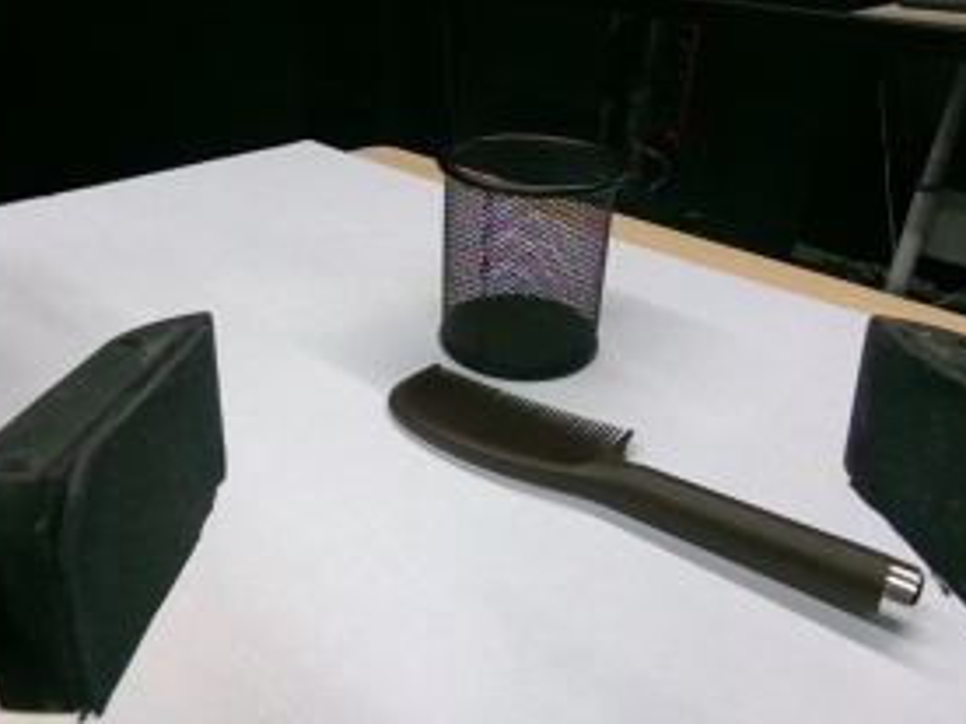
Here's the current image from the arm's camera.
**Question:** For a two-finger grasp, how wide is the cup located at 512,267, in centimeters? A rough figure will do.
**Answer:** 7

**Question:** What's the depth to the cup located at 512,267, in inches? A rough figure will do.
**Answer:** 13

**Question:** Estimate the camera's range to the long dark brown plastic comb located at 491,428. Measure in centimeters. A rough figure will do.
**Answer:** 32

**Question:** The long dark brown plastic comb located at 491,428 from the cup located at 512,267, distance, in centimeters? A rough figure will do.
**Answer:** 7

